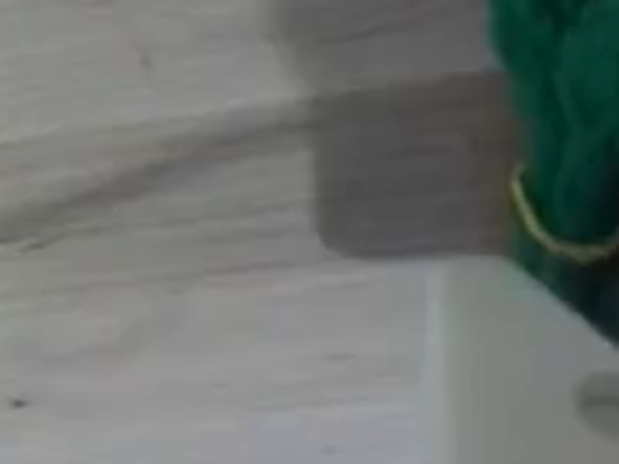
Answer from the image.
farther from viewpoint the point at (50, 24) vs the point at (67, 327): the point at (67, 327)
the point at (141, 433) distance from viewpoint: 0.24 m
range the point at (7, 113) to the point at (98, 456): 0.09 m
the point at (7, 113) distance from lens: 0.19 m
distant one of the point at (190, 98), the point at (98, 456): the point at (98, 456)
